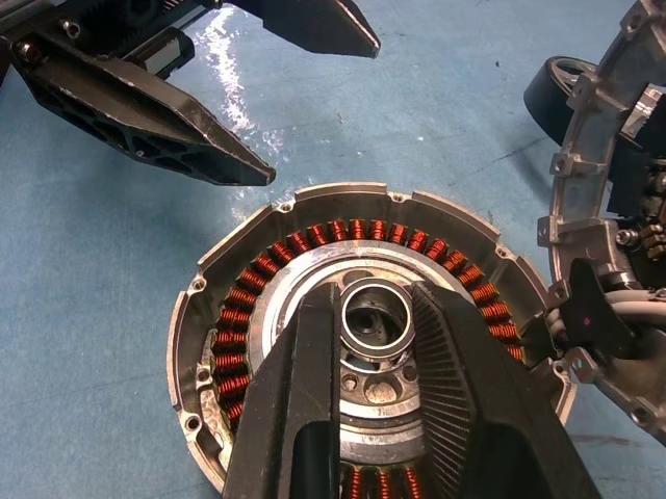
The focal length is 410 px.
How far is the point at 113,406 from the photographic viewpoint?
11.8 cm

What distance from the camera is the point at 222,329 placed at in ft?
0.351

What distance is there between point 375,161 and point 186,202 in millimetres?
82

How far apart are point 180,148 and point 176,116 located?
11 millimetres

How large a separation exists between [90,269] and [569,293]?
15.1cm

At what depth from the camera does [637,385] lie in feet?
0.263

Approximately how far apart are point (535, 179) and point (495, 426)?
0.489ft

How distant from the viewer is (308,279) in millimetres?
114

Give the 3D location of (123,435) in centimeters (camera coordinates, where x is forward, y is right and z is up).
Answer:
(11.4, -5.8, -5.2)

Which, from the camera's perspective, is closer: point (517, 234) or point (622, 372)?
point (622, 372)

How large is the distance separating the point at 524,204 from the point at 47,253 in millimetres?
187

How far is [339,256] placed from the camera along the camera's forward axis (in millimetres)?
120

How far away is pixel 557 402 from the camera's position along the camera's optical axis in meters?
0.093

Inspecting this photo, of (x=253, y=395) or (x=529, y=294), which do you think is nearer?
(x=253, y=395)

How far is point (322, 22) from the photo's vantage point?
0.139 meters

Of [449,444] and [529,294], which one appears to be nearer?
[449,444]

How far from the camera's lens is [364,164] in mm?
182

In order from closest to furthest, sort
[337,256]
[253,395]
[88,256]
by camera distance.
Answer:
[253,395] → [337,256] → [88,256]

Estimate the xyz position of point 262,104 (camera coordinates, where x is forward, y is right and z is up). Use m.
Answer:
(0.204, -0.034, 0.073)

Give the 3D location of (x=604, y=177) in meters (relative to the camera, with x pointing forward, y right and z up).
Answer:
(0.097, 0.065, 0.018)

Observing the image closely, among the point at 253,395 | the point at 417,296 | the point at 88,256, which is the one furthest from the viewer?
the point at 88,256

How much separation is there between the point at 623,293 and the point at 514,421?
4.7cm

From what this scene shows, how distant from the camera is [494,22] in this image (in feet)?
0.857
